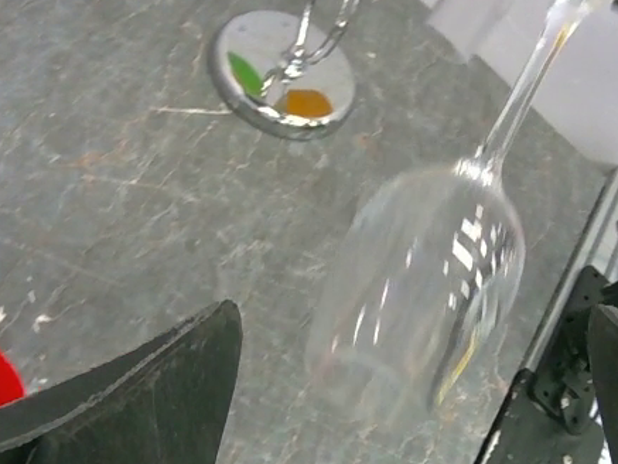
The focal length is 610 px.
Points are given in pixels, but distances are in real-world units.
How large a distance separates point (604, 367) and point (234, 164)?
0.465m

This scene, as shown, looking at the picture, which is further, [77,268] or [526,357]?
[526,357]

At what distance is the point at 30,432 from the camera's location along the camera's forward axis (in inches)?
3.19

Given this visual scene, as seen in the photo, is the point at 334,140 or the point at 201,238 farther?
the point at 334,140

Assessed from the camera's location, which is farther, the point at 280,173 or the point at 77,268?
the point at 280,173

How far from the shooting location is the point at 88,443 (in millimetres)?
87

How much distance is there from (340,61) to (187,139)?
18.0 cm

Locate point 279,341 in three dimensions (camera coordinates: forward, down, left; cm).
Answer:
(50.2, 8.8, 2.2)

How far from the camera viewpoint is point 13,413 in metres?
0.092

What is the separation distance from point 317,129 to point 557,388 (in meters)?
0.348

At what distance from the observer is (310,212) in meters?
0.568

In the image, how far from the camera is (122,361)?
4.41 inches

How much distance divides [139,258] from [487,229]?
33.7 cm

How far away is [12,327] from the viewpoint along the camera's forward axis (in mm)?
441

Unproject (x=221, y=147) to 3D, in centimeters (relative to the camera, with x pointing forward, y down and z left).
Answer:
(56.4, -7.4, 7.4)

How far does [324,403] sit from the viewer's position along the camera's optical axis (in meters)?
0.490

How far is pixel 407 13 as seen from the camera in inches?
29.81
